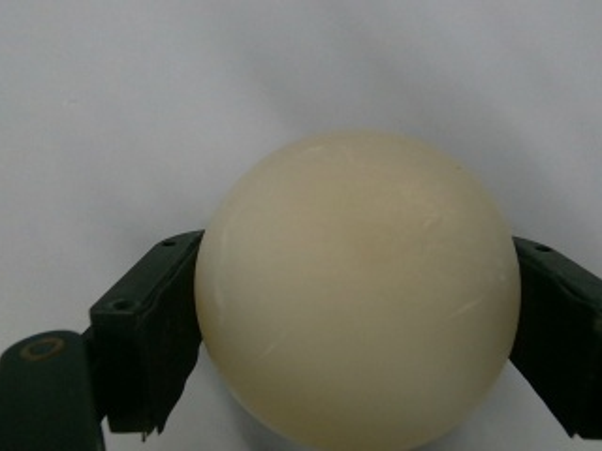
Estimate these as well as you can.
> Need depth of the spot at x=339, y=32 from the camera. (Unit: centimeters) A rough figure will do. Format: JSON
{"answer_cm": 12}
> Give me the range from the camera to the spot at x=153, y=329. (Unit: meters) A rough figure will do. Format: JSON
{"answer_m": 0.07}
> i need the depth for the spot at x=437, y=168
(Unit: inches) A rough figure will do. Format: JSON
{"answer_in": 3}
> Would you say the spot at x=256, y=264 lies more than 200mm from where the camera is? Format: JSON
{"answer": false}
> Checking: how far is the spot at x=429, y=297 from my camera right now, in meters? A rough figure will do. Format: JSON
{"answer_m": 0.07}
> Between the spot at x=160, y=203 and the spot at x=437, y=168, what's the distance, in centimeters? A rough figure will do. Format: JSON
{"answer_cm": 7}
